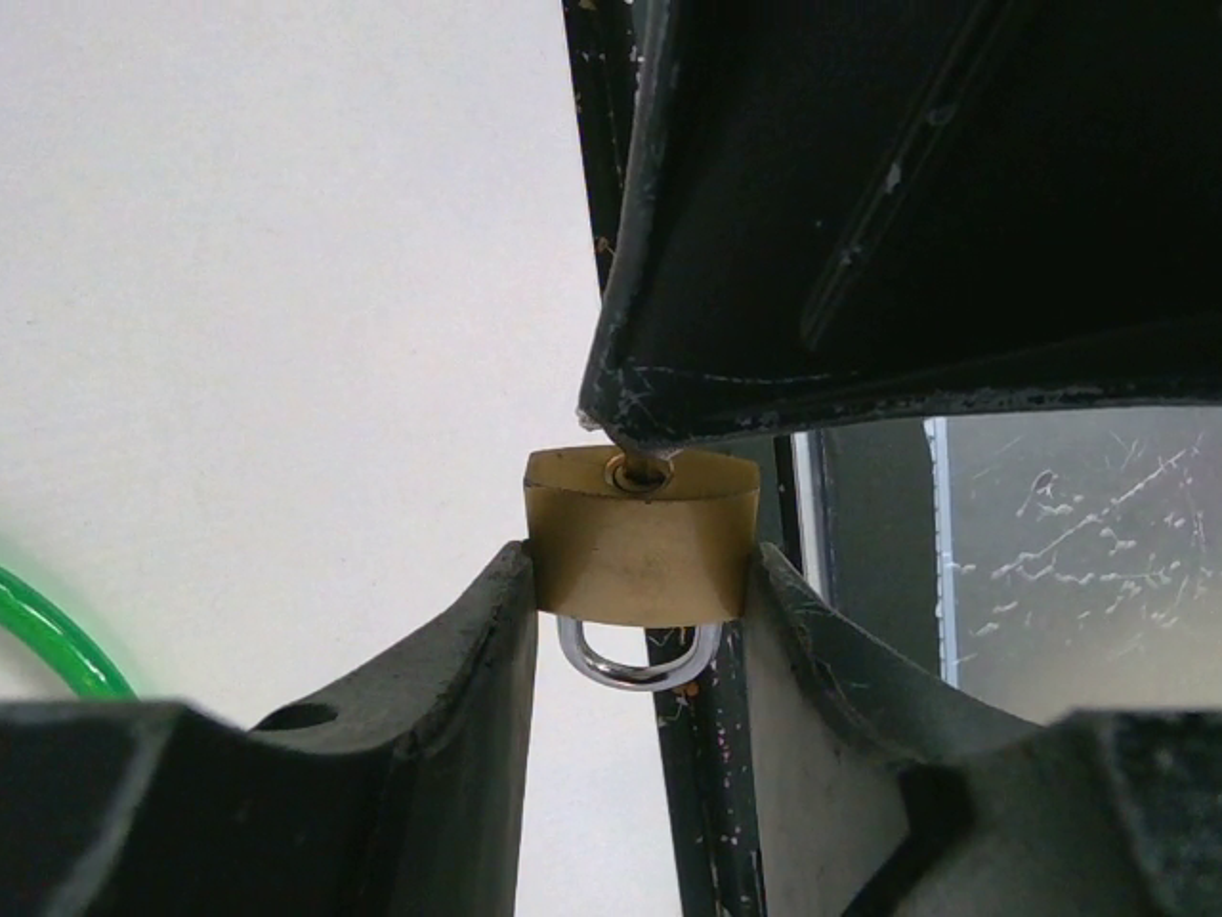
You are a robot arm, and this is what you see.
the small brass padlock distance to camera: 12.7 cm
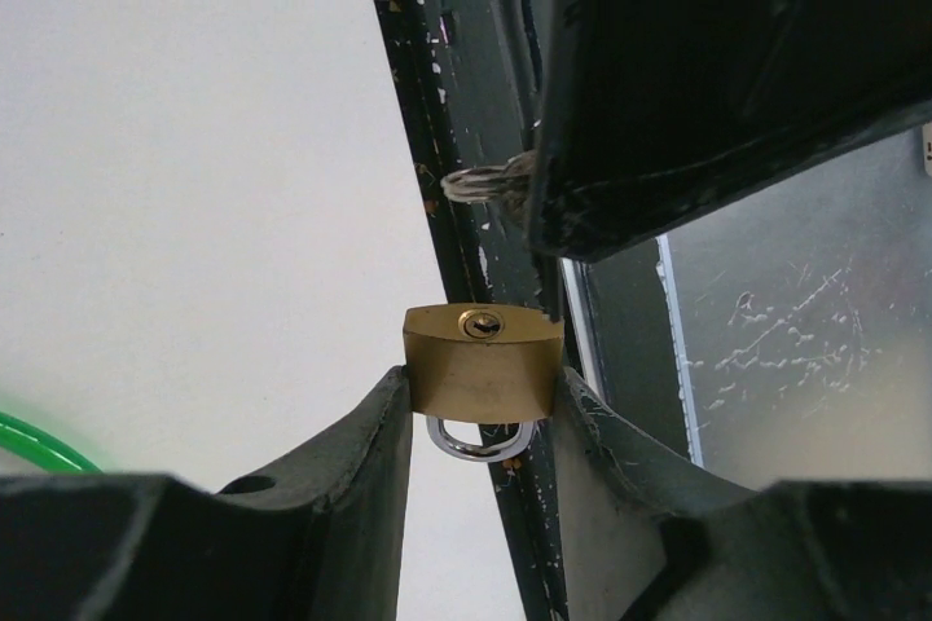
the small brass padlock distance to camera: 12.4 cm
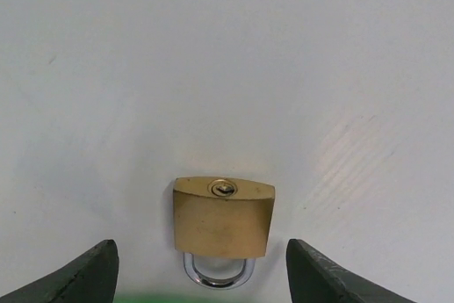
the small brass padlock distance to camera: 13.5 cm
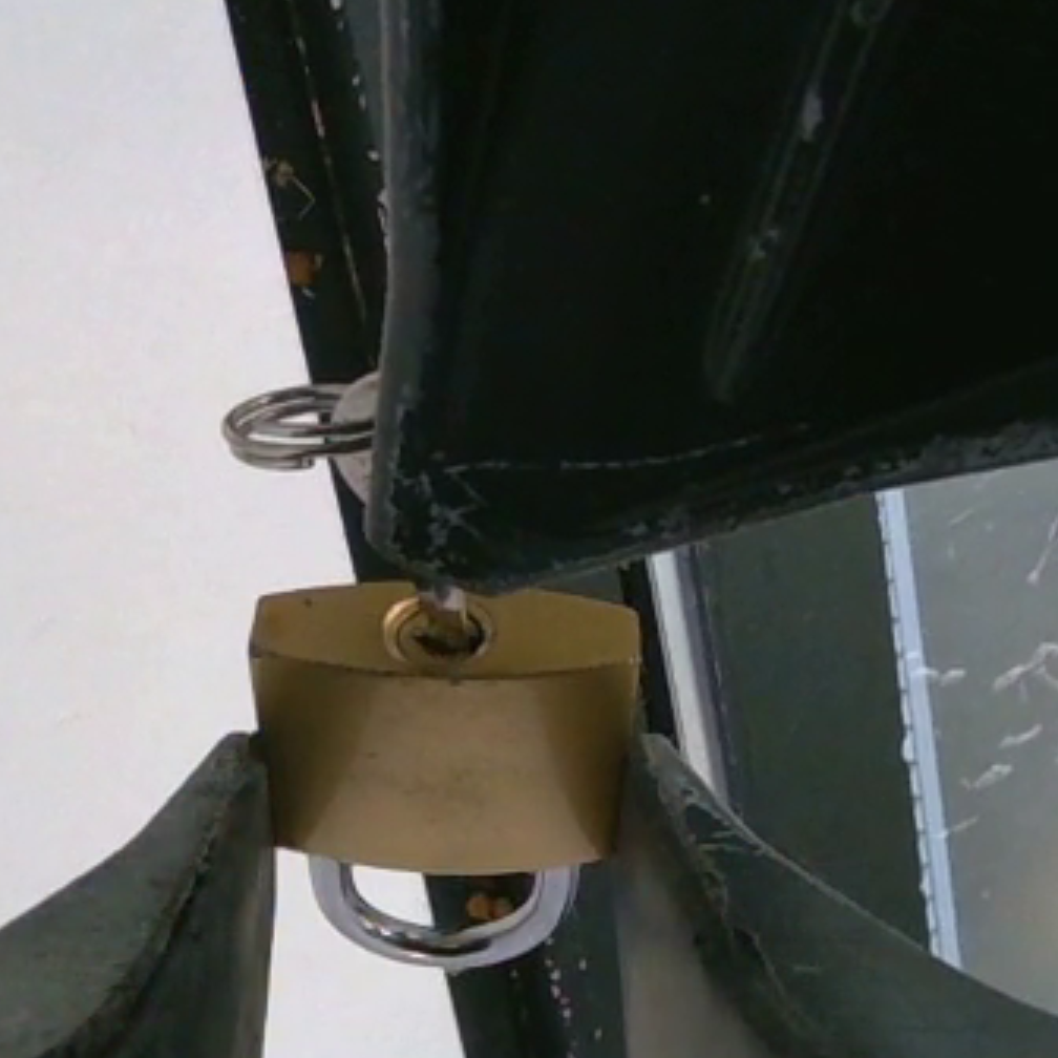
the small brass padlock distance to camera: 12.5 cm
